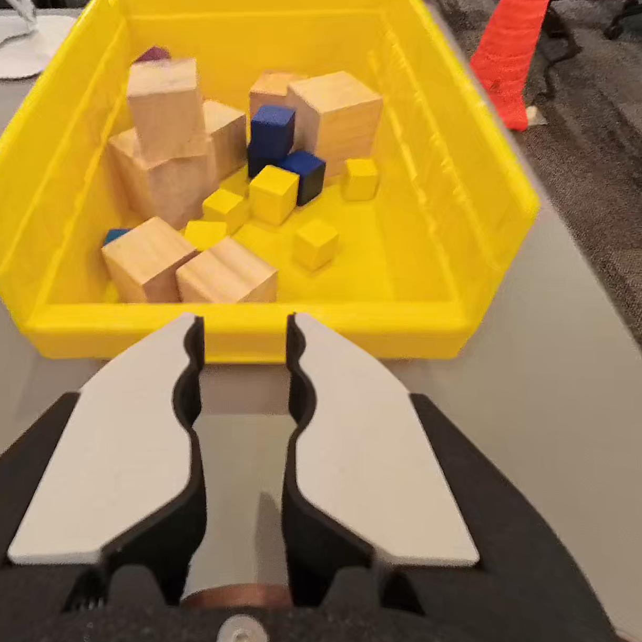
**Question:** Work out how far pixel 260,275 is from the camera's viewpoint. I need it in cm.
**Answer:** 22.0

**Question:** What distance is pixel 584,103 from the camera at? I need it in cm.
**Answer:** 198.5

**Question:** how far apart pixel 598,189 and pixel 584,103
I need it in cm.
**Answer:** 59.0

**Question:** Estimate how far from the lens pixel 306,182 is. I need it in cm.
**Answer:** 30.5

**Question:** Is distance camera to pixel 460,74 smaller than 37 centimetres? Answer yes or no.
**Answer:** Yes.

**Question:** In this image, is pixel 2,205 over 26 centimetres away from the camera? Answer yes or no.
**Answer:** No.

